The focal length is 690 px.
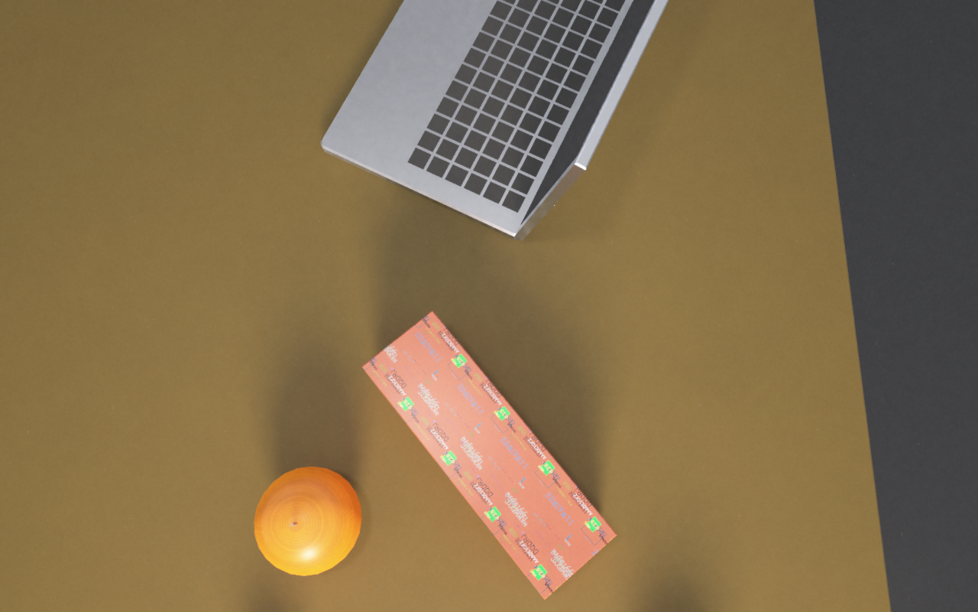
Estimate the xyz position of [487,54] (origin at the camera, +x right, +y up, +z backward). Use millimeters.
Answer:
(-2, 238, -649)

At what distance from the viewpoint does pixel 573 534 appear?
49.2cm

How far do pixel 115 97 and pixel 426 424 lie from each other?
445mm

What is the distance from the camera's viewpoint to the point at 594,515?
495mm

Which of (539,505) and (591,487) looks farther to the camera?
(591,487)

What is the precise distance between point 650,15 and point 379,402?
365 millimetres

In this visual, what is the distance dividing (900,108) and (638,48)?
4.958ft

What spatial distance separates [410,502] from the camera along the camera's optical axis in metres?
0.568

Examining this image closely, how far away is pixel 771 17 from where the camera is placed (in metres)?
0.672

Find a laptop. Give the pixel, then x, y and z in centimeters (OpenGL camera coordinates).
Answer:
(491,101), at (0.2, 19.0, -63.7)

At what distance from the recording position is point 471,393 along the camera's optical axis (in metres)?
0.515

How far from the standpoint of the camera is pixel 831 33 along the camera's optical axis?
1.680m

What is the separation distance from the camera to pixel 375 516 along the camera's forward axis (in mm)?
566

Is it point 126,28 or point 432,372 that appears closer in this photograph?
point 432,372

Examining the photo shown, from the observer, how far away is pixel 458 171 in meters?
0.621

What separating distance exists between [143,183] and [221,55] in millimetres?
145

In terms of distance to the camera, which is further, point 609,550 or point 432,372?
point 609,550

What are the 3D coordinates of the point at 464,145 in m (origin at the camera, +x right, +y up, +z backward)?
(-0.023, 0.147, -0.628)
